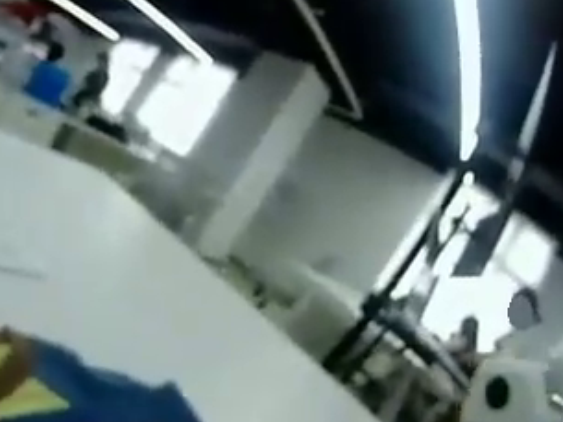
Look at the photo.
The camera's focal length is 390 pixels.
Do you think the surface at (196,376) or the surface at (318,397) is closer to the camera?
surface at (196,376)
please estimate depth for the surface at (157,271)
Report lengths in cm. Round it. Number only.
55
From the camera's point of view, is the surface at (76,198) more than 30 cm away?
yes
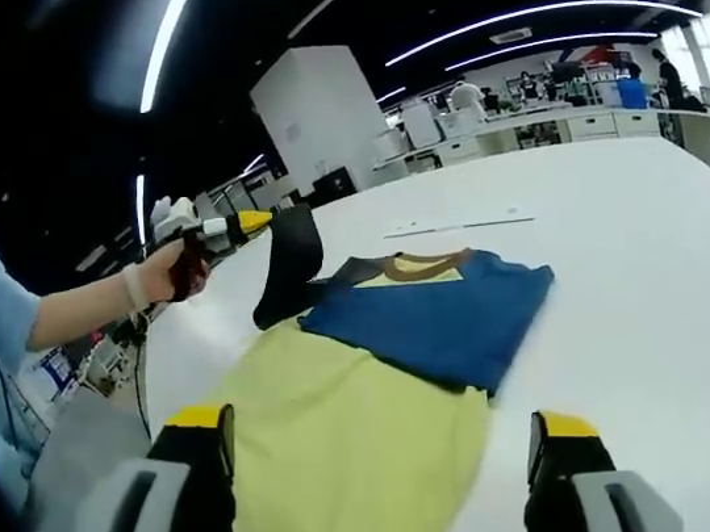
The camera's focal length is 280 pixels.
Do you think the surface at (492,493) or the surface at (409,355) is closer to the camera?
surface at (492,493)
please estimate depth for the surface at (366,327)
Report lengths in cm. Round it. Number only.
30
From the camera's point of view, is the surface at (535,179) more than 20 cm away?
yes
